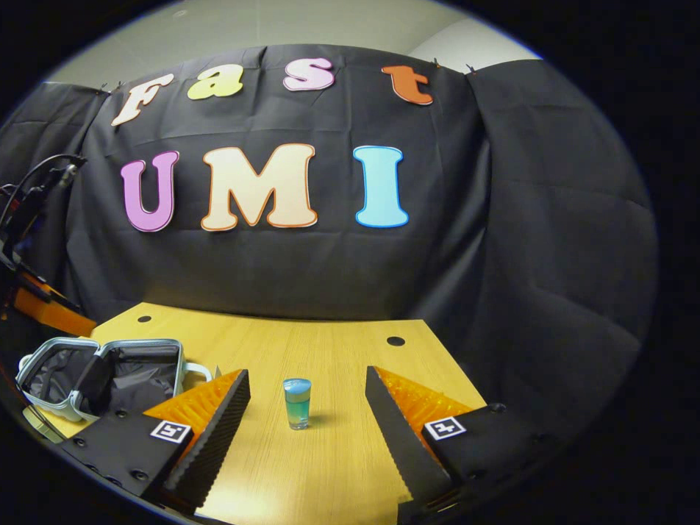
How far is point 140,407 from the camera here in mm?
233

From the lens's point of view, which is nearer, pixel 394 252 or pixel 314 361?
pixel 314 361

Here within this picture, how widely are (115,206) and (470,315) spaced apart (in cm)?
158.7

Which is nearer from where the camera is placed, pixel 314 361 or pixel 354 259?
pixel 314 361

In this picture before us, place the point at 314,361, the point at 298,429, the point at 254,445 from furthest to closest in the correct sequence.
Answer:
the point at 314,361, the point at 298,429, the point at 254,445

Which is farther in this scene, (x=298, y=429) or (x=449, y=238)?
(x=449, y=238)

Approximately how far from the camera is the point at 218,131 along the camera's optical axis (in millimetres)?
619

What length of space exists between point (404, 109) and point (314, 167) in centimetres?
49.2

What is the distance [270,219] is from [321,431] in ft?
2.191

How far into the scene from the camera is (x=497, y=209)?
32.20 inches

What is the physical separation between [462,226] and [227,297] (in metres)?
0.922

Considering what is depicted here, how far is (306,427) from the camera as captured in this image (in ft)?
1.060

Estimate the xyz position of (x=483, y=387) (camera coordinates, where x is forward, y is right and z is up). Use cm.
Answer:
(73.0, 59.4, -56.7)

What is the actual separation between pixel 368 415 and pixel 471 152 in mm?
1090

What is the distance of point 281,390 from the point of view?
0.421 metres

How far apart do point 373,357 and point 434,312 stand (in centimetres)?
38.4

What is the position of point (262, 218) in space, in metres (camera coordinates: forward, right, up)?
(0.698, -0.273, 0.160)

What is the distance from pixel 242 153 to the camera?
655mm

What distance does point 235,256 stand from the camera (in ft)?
2.320

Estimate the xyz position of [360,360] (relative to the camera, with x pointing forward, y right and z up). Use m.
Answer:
(0.570, 0.037, -0.289)

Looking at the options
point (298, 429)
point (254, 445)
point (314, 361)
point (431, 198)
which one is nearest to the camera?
point (254, 445)

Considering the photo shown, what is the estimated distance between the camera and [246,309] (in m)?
0.762

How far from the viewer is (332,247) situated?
29.54 inches
